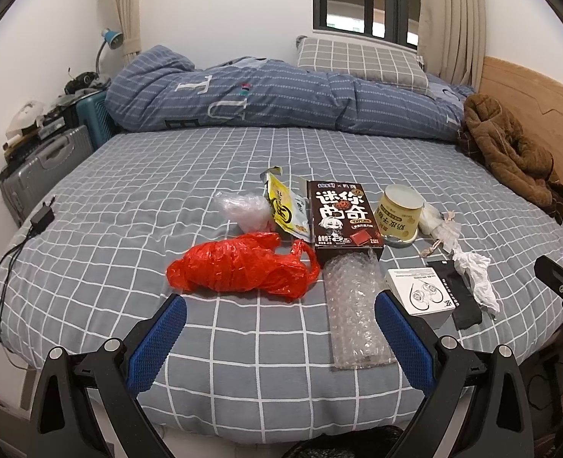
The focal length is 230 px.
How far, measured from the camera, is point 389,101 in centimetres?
72.0

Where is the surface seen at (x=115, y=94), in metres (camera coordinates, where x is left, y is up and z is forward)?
(0.705, 0.579, 0.687)

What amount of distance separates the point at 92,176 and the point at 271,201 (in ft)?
2.01

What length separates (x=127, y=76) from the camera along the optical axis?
675 mm

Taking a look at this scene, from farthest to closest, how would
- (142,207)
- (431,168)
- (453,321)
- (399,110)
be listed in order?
(399,110), (431,168), (142,207), (453,321)

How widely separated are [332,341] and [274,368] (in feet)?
0.21

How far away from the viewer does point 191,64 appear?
89.9cm

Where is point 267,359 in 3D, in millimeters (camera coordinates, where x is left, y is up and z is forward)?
(13, -128, 204)

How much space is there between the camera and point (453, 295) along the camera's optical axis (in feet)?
0.81

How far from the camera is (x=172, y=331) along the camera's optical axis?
0.09 metres

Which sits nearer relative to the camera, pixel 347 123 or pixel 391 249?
pixel 391 249

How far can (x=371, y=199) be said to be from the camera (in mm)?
432

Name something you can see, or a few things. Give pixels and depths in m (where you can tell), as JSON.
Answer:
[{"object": "black-lined bin", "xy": [335, 453]}, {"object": "yellow sachet", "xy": [283, 211], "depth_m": 0.347}, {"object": "red plastic bag", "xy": [240, 266], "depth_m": 0.246}, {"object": "grey checked bed", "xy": [129, 218], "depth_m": 0.367}, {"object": "dark snack box", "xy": [341, 218], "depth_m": 0.310}]

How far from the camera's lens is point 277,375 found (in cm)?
19.4

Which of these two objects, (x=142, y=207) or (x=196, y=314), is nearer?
(x=196, y=314)

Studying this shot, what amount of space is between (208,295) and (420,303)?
237 mm

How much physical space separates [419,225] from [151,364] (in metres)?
0.40

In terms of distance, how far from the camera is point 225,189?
447 millimetres
